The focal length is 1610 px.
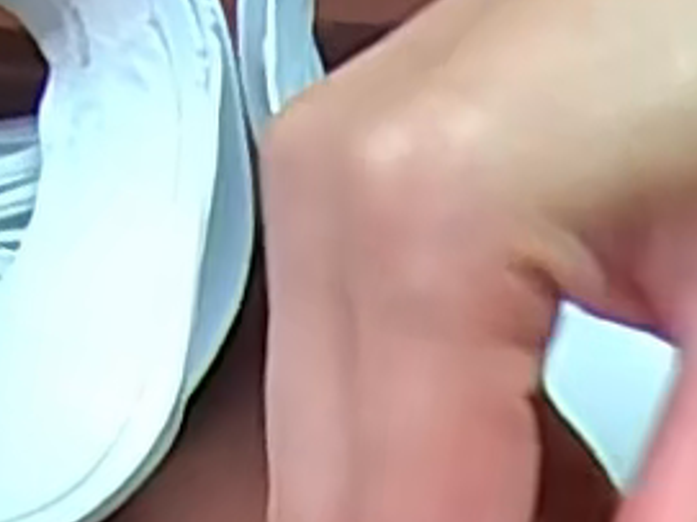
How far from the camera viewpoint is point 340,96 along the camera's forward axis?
0.180 metres

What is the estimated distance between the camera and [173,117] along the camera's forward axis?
0.321 m

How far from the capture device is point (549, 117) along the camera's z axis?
16.5 centimetres

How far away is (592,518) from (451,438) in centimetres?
5.5

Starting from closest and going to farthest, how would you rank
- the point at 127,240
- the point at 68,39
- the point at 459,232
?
the point at 459,232, the point at 127,240, the point at 68,39

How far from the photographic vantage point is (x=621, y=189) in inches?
6.54

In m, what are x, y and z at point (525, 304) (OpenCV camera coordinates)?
(0.018, 0.004, 0.166)

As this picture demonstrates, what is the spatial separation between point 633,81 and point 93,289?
164 mm

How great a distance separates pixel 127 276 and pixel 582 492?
0.392 feet

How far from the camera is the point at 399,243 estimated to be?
164mm

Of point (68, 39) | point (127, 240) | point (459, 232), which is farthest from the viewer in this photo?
point (68, 39)

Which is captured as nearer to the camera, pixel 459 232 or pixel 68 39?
pixel 459 232

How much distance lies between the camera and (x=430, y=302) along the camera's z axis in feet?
0.539

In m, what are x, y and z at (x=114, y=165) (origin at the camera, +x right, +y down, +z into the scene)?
(-0.048, -0.020, 0.328)

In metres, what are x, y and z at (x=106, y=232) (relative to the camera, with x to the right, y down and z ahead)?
(-0.048, -0.006, 0.317)

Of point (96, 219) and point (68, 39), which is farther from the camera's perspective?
point (68, 39)

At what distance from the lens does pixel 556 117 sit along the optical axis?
0.541ft

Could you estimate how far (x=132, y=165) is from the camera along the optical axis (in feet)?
1.062

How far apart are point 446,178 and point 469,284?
11 mm

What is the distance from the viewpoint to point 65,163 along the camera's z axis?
34.2 centimetres

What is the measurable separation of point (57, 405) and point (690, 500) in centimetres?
14.2

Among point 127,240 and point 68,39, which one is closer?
point 127,240
